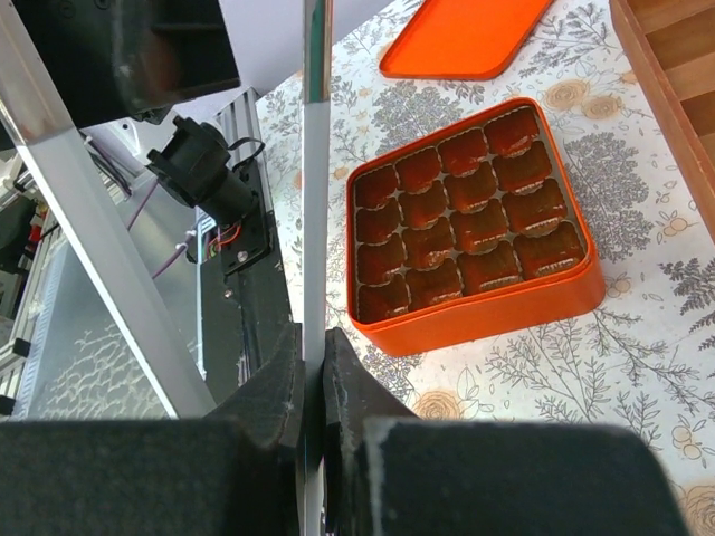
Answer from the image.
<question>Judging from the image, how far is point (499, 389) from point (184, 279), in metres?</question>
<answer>My estimate is 0.435 metres.</answer>
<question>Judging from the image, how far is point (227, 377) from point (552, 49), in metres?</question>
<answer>My estimate is 0.480 metres.</answer>
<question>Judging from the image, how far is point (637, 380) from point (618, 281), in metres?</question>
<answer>My estimate is 0.074 metres.</answer>
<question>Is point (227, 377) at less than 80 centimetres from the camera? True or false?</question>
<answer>true</answer>
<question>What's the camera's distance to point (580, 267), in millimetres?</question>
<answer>Point (580, 267) sits about 318 millimetres away.</answer>
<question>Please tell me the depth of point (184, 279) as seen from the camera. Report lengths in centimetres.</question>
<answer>Point (184, 279) sits about 62.9 centimetres away.</answer>
